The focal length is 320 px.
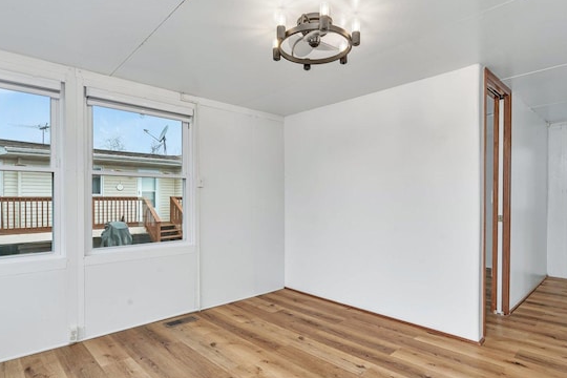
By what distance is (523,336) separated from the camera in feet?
9.36

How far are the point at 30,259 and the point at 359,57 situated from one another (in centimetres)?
320

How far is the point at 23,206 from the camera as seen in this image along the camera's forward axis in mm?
2830

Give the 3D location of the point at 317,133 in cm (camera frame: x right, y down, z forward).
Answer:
(45, -71, 423)

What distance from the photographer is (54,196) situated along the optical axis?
9.70 feet

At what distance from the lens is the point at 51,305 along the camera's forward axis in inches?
111

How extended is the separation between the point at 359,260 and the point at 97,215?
2.78 m

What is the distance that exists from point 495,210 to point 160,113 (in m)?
3.66

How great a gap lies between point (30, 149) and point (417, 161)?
11.6 ft

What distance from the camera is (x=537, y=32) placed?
2.23 meters

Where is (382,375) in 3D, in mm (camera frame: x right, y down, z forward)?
(726, 1360, 2288)

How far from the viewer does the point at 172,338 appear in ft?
9.77

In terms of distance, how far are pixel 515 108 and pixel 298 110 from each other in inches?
98.8

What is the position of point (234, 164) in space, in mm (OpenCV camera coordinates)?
(-610, -307, 4119)

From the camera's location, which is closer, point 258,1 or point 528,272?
point 258,1

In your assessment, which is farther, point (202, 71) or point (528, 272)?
point (528, 272)

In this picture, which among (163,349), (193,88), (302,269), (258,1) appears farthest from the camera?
(302,269)

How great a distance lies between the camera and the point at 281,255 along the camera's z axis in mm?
4635

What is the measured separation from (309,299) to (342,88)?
2.58 metres

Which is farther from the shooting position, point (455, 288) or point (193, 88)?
point (193, 88)

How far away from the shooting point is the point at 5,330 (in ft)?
8.54

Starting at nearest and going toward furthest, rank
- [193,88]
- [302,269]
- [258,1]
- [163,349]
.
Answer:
1. [258,1]
2. [163,349]
3. [193,88]
4. [302,269]

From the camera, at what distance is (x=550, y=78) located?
3.06 meters
